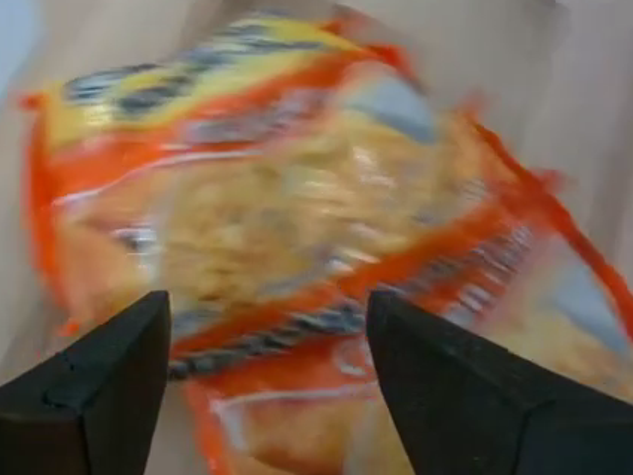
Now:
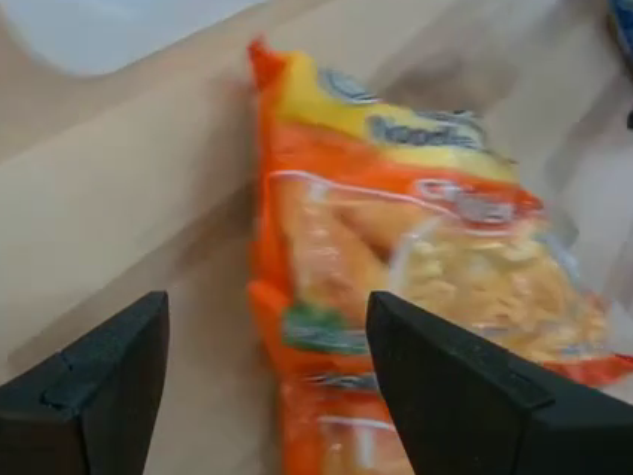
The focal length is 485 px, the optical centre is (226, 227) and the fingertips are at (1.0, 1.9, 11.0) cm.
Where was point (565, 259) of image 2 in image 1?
[407, 105]
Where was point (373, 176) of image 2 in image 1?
[128, 161]
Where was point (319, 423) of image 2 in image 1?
[216, 412]
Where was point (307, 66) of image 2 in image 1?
[53, 90]
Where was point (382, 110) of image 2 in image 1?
[126, 87]
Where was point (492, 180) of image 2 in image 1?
[270, 79]
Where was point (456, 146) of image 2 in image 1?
[211, 72]
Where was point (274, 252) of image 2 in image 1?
[62, 285]
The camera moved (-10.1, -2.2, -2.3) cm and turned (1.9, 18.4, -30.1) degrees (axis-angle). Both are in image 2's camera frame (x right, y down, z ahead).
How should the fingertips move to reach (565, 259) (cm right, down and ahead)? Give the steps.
Match in image 1: (407, 105)
Lens distortion: small
Without the rotation = (407, 105) rotated by (-1.9, -18.4, 30.1) degrees = (279, 190)
Disparity in x = 279 − 565 = -286 px
Pixels from centre = 279 − 226 = 53 px
Depth = (focal length × move right − pixels from centre × move ahead) / disparity = (485 × (-10.1) − 53 × (-2.3)) / (-286) = (-4898.5 − (-121.9)) / (-286) = -4776.6 / (-286) = 16.7 cm
Right of the camera ≈ 11.9 cm
Down from the camera ≈ 1.1 cm
Offset = (right, down, depth) − fingertips = (11.9, 1.1, 16.7) − (1.0, 1.9, 11.0) = (10.9, -0.8, 5.7) cm
Is that point where the fingertips would close? no
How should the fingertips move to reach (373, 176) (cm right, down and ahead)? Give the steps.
Match in image 1: (128, 161)
Lens distortion: small
Without the rotation = (128, 161) rotated by (-1.9, -18.4, 30.1) degrees = (7, 83)
Disparity in x = 7 − 373 = -366 px
Pixels from centre = 7 − 226 = -219 px
Depth = (focal length × move right − pixels from centre × move ahead) / disparity = (485 × (-10.1) − (-219) × (-2.3)) / (-366) = (-4898.5 − 503.7) / (-366) = -5402.2 / (-366) = 14.8 cm
Right of the camera = (x − centre x) × depth / focal length = (373 − 226) × 14.8 / 485 = 4.5 cm
Down from the camera = (y − centre y) × depth / focal length = (176 − 227) × 14.8 / 485 = -1.6 cm
Offset = (right, down, depth) − fingertips = (4.5, -1.6, 14.8) − (1.0, 1.9, 11.0) = (3.5, -3.5, 3.8) cm
Is that point where the fingertips would close? no
